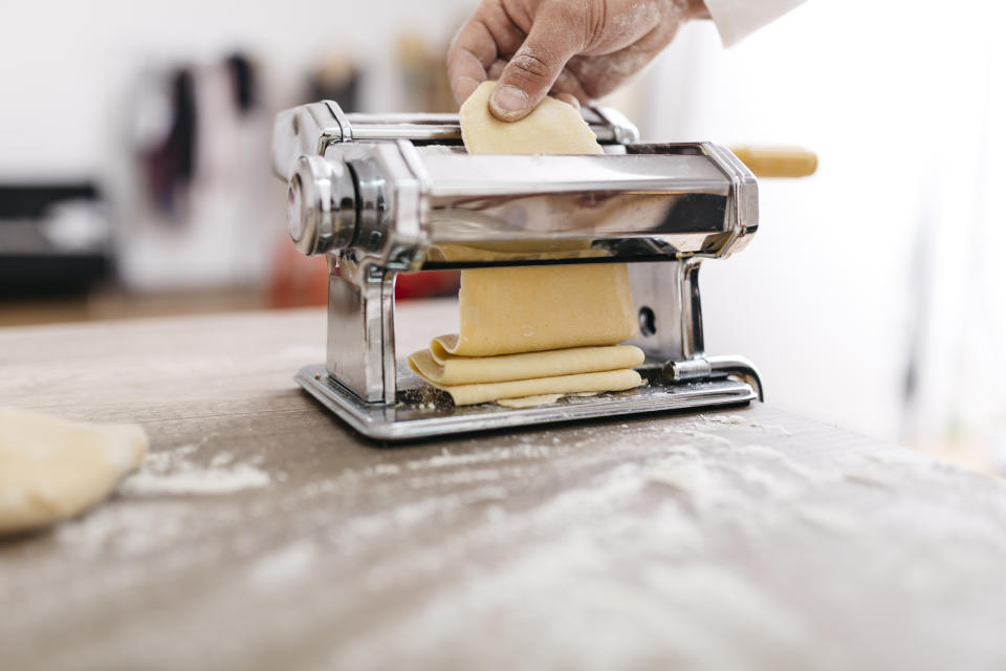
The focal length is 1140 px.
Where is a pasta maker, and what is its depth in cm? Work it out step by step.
Location: (507, 222)
Endpoints: (289, 231), (742, 247)
Size in the image = sqrt((742 - 289)^2 + (247 - 231)^2) = 453 px
True size ≈ 20.1 cm
Distance = focal length * true size / size in the image = 1140 * 20.1 / 453 = 50.6 cm
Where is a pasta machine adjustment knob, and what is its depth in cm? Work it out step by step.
Location: (321, 206)
Endpoints: (320, 156), (322, 253)
Size in the image = sqrt((322 - 320)^2 + (253 - 156)^2) = 97 px
True size ≈ 4.0 cm
Distance = focal length * true size / size in the image = 1140 * 4.0 / 97 = 47.0 cm
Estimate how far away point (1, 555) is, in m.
0.382
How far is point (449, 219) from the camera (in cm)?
47.5
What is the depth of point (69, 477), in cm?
40.1
